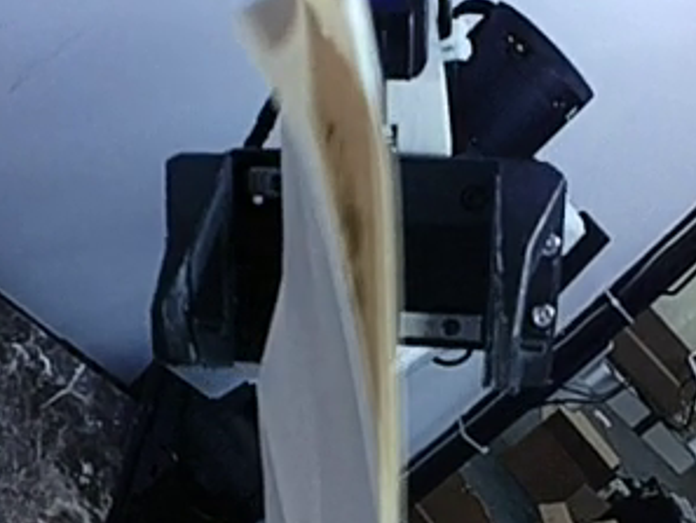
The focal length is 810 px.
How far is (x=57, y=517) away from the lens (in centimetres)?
53.4

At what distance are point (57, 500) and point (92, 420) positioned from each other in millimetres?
108

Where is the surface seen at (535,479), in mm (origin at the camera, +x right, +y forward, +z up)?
(886, 3626, -1020)

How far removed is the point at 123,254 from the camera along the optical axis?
2.387 feet

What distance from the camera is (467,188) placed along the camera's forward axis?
23.8 cm

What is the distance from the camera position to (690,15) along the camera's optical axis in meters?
0.656

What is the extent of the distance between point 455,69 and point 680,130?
47.1 centimetres

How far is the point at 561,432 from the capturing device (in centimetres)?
362.4

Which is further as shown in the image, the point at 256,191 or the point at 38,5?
the point at 38,5

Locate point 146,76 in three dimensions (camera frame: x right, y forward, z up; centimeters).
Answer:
(-17.2, 66.5, 16.0)

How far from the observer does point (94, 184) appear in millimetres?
700

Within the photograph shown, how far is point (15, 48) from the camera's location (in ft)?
2.122

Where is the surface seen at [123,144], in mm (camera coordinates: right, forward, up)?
(-198, 688, 104)

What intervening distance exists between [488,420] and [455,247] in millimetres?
591

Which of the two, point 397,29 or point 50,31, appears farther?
point 50,31

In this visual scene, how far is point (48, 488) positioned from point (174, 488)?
0.095 m

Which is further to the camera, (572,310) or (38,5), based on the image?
(572,310)

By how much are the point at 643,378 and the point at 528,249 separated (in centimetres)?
66.9

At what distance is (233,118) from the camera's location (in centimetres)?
68.5

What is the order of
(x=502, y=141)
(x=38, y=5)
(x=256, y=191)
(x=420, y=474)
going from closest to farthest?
(x=256, y=191) < (x=502, y=141) < (x=38, y=5) < (x=420, y=474)

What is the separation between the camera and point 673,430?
0.824 metres

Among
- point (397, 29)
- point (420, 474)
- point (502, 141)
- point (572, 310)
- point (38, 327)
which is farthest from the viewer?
point (420, 474)

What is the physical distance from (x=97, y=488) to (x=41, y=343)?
14.9 cm
